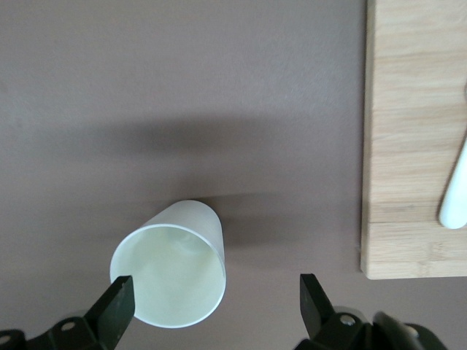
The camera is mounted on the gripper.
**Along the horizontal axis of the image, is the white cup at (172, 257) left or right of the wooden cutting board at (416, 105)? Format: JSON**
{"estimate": "left"}

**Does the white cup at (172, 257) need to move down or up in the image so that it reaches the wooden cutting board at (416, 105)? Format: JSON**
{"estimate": "up"}

